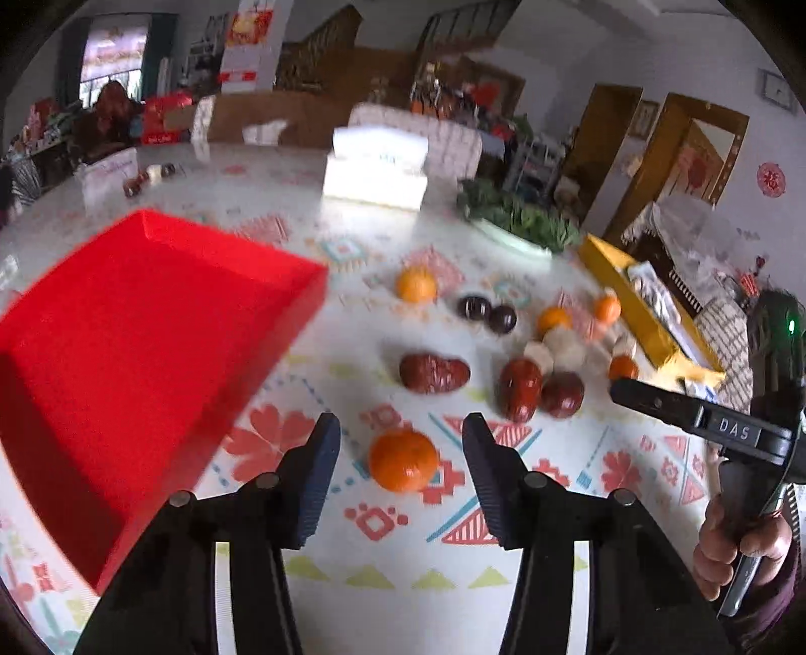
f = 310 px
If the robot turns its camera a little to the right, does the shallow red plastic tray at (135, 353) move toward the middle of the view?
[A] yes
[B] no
[B] no
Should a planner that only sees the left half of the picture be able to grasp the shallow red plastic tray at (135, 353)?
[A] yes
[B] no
[A] yes
